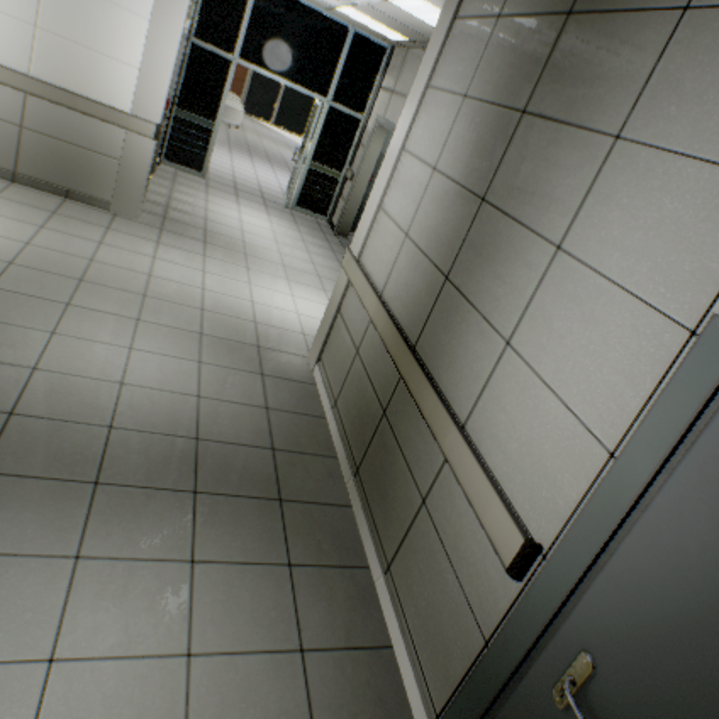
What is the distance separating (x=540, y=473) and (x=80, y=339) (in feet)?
11.5

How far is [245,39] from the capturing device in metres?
8.98

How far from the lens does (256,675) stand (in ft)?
8.05

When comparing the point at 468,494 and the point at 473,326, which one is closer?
the point at 468,494

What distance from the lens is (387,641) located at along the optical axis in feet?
9.23

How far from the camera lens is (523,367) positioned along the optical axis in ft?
7.62

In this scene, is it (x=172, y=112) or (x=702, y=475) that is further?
(x=172, y=112)

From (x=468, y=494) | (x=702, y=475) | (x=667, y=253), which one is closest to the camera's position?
(x=702, y=475)

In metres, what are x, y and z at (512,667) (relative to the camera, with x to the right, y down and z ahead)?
(0.58, 1.15, 1.98)

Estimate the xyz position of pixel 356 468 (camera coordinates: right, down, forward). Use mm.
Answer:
(2, 748, 3754)

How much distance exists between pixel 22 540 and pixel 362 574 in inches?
65.2

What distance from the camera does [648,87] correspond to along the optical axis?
1.97m

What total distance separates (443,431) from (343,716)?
1326 millimetres

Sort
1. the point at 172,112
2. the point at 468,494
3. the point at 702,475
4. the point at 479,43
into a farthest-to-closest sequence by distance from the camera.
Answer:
1. the point at 172,112
2. the point at 479,43
3. the point at 468,494
4. the point at 702,475

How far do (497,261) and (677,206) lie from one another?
103 centimetres

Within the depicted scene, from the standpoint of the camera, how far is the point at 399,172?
423 cm

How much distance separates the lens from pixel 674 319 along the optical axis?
1655mm

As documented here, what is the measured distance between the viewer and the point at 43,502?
289cm

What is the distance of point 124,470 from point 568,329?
255cm

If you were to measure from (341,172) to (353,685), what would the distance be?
365 inches

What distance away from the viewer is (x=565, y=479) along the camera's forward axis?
1.96m

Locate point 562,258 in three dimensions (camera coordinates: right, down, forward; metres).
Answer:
(0.87, -0.43, 2.23)

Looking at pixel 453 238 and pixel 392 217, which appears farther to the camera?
pixel 392 217
